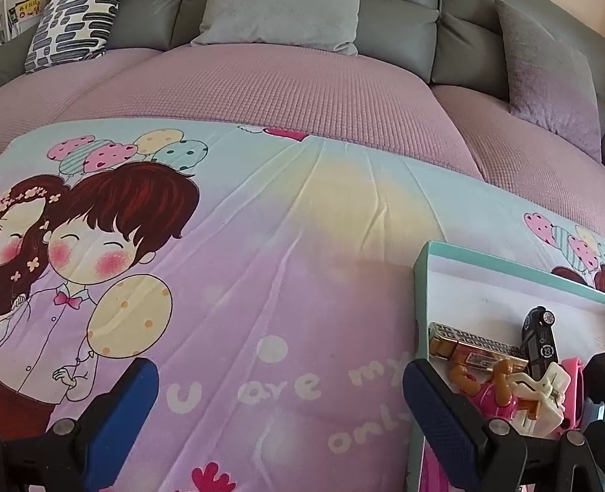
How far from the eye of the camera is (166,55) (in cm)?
59.9

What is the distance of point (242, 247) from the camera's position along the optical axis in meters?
0.231

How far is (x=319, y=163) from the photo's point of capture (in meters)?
0.313

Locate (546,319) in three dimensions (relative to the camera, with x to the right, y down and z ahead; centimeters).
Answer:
(18.5, 4.9, 17.8)

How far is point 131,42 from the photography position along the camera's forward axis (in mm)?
749

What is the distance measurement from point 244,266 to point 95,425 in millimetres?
164

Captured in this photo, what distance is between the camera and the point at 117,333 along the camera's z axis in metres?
0.175

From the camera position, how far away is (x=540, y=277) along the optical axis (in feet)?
0.717

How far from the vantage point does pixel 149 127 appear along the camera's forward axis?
13.54 inches

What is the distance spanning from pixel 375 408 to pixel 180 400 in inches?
4.57

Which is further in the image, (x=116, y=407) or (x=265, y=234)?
(x=265, y=234)

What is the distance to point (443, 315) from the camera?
210 mm

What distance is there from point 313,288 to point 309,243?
0.132 ft

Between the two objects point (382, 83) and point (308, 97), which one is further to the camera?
point (382, 83)

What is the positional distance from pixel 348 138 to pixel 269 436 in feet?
1.166

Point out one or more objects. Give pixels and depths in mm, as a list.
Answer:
- cartoon-print blanket (270, 271): 220 mm
- tray (423, 280): 199 mm
- pink seat cover (270, 81): 474 mm

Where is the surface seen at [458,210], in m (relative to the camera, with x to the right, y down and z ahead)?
(0.161, -0.039, 0.294)

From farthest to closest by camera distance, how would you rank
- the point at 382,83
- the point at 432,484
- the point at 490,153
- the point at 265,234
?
the point at 382,83 > the point at 490,153 > the point at 265,234 > the point at 432,484
